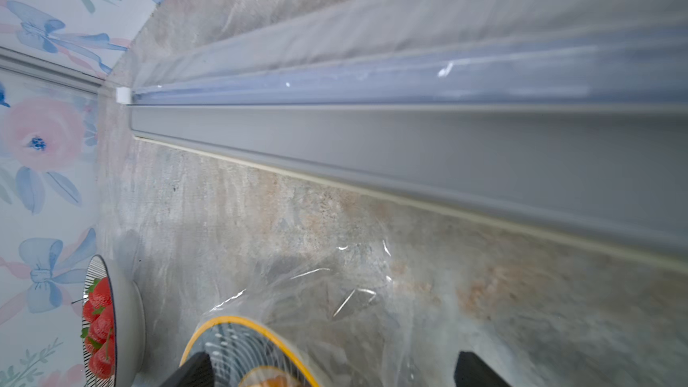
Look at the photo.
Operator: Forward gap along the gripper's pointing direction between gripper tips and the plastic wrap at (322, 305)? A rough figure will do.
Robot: 6 centimeters
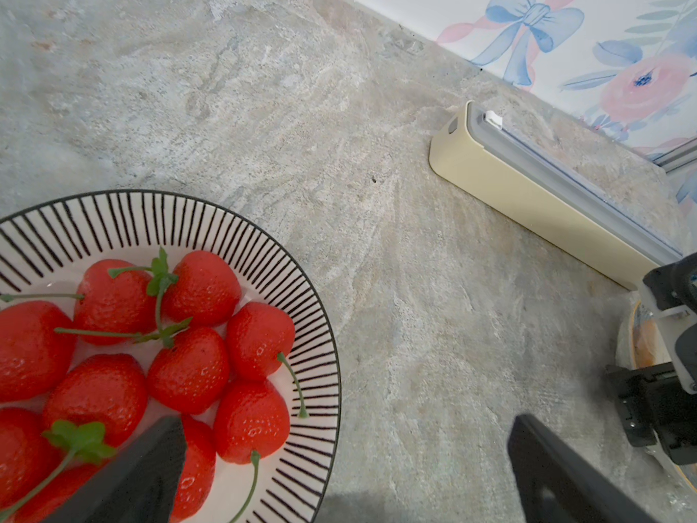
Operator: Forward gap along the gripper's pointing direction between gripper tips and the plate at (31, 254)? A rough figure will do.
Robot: 8 centimeters
